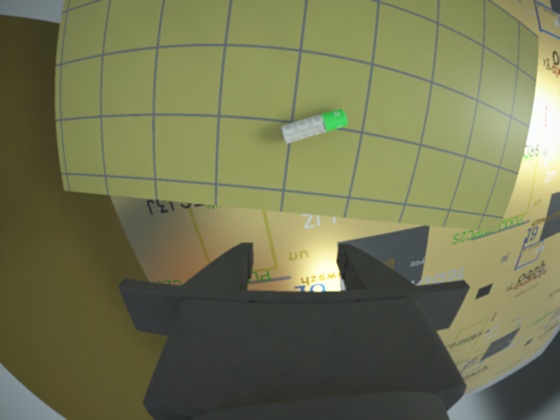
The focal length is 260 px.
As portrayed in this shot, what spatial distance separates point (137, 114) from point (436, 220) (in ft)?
0.994

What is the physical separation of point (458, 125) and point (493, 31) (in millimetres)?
118

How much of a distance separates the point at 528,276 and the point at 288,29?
0.510m

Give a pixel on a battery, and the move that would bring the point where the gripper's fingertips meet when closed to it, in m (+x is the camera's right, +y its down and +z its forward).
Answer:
[314,125], offset (0.018, -0.084, 0.055)

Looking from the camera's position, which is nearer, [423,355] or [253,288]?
[423,355]

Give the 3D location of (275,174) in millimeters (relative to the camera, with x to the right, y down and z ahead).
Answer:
(-4, -30, 212)

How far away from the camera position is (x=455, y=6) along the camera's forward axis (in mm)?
141

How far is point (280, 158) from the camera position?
0.206m

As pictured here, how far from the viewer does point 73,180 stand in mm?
209

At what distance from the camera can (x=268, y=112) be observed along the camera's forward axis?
190 mm

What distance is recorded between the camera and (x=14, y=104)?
0.266 m

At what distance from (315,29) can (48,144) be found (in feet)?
1.834

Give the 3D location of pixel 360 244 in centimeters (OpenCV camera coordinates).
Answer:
(8.0, 3.4, 24.3)

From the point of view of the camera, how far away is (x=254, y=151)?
20.3 cm

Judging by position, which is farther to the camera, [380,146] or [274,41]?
[380,146]

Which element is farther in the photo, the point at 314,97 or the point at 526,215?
the point at 526,215

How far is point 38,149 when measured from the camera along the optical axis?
1.131 ft

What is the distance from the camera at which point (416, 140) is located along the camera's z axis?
198mm
